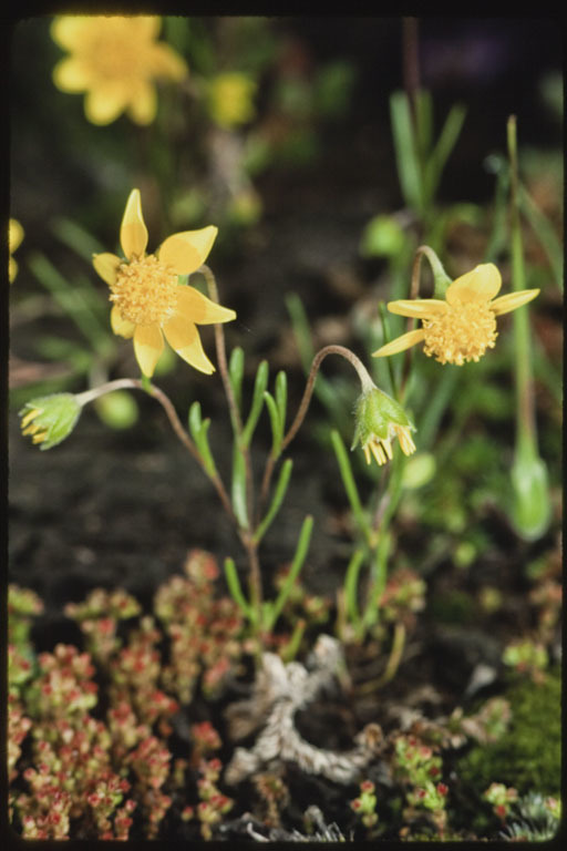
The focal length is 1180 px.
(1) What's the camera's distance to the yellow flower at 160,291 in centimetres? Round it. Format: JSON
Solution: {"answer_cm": 12}
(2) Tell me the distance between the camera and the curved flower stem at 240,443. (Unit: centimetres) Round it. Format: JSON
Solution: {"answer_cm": 13}
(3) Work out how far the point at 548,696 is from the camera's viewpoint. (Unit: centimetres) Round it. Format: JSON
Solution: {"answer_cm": 14}
